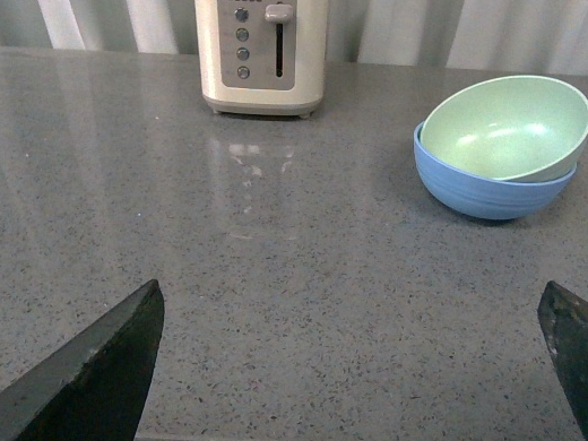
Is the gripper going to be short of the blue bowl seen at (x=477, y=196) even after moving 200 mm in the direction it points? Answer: yes
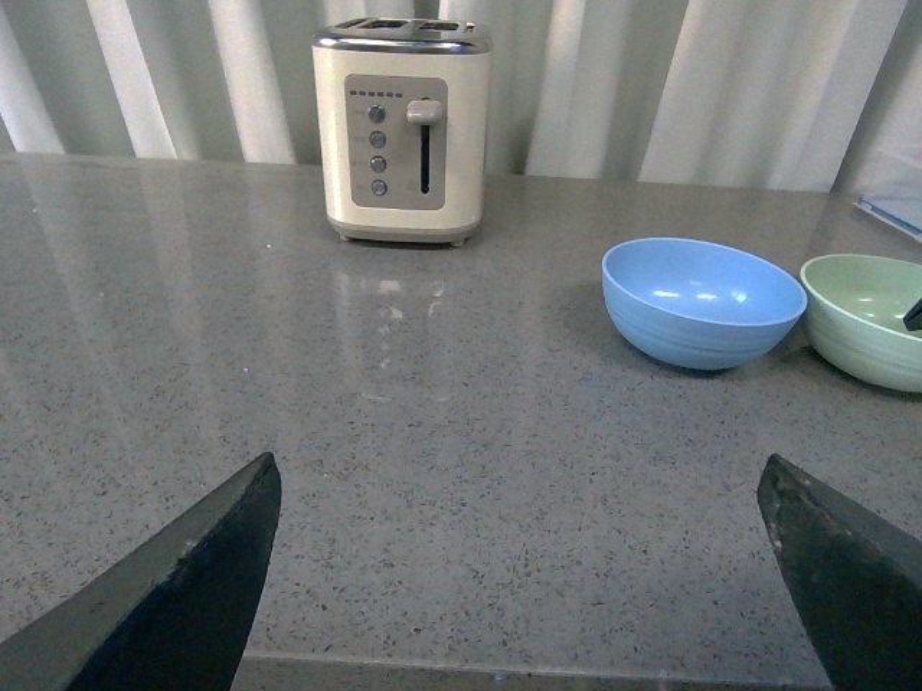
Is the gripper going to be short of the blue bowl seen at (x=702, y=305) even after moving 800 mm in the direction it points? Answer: no
